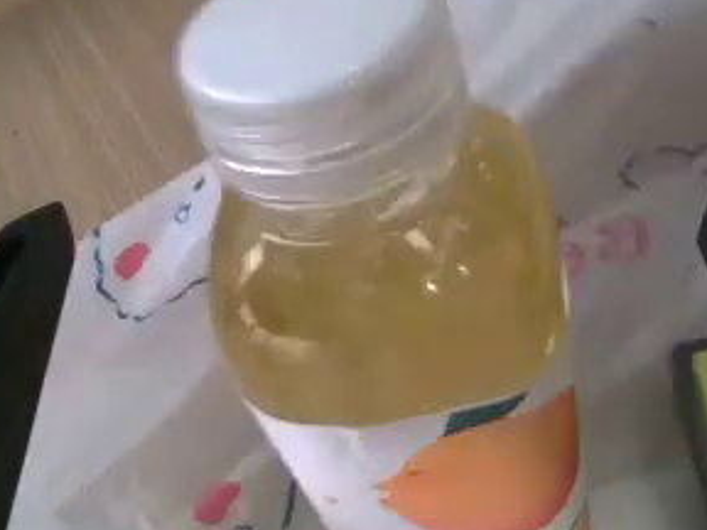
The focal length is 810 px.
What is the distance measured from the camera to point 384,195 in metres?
0.12

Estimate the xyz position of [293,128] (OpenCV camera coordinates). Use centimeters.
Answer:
(-0.8, -1.8, 10.7)

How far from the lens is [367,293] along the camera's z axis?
4.91 inches

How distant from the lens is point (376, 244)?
0.12m

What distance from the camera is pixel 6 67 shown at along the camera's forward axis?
1.402 ft

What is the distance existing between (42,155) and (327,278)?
0.29m

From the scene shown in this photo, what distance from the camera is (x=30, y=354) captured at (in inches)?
4.09

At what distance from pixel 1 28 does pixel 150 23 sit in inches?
4.10

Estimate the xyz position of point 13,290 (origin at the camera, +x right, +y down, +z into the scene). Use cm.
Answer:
(-4.2, 0.3, 9.8)

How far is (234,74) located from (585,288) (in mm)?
158

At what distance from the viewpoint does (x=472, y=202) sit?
12.3 centimetres

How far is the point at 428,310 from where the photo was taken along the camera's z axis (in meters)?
0.12

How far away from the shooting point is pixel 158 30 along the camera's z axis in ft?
1.35

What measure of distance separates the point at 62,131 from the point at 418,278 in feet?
1.00

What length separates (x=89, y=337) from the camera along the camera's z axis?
0.21 metres

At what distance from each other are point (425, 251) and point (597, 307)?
0.13m

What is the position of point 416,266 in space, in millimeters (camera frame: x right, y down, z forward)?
(9, 0, 123)
